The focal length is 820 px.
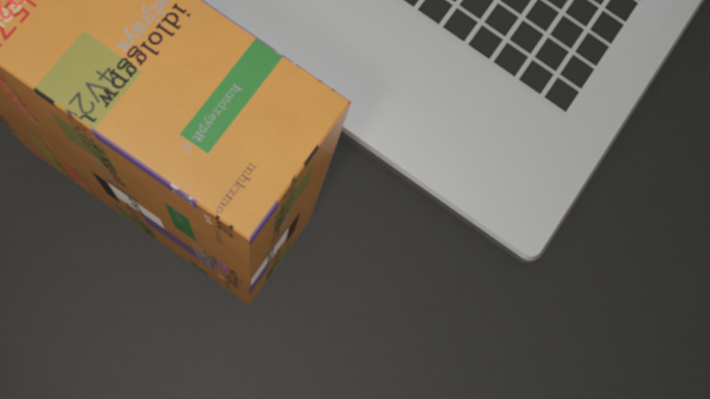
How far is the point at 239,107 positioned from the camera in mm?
278

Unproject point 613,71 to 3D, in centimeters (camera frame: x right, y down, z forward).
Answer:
(16.2, -8.0, 51.5)

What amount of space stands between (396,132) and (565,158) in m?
0.104

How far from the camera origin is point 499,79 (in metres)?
0.504

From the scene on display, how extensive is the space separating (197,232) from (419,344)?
0.187 metres

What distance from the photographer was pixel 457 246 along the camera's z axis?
1.601 feet

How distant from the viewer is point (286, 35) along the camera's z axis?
0.493m

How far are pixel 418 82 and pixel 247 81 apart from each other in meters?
0.230

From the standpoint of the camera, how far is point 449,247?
487mm

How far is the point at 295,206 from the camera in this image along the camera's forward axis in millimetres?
342

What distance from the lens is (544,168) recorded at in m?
0.494

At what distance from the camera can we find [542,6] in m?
0.518

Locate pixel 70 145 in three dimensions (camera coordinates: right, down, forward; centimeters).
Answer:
(-11.8, -2.3, 33.6)

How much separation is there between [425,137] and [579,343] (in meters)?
0.151

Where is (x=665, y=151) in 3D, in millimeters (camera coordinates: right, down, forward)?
(196, -31, 520)

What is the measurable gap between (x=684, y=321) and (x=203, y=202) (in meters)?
0.343

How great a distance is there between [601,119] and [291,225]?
0.743ft

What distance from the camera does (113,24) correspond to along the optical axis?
0.917 ft
